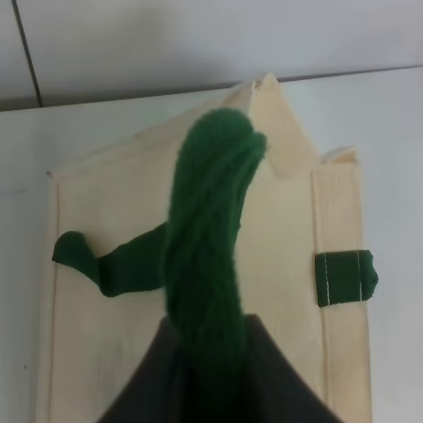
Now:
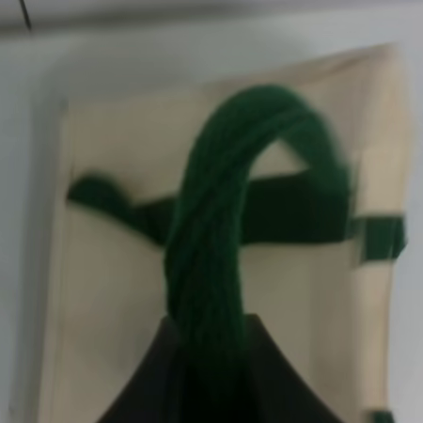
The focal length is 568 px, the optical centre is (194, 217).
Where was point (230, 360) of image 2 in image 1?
on the gripper
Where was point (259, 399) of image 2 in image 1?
on the gripper
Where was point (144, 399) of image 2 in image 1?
on the gripper
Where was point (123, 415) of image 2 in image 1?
on the gripper
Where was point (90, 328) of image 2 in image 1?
[89, 355]
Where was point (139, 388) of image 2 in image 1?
on the gripper
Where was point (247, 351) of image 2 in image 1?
on the gripper
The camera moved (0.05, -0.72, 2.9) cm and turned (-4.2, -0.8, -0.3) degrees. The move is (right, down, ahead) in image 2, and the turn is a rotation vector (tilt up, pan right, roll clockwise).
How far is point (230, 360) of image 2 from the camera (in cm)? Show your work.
Same point in image 1: it moves with the camera, so can't triangulate
Depth by eye ~ 10.1 cm
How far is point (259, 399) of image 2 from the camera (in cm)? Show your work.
Same point in image 1: it moves with the camera, so can't triangulate
Depth by eye ~ 8.8 cm
